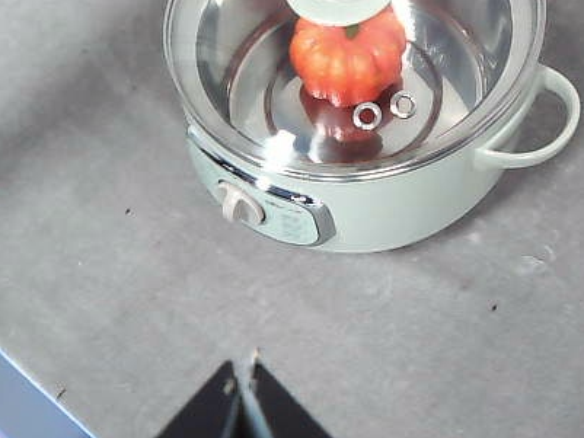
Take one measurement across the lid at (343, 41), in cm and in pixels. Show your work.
True size ~ 23.2 cm
Endpoints: (166, 41), (541, 41)
Size in pixels = 541 - 166 = 375 px
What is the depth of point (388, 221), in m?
0.434
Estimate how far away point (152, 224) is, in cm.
54.8
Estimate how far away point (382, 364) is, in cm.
47.2
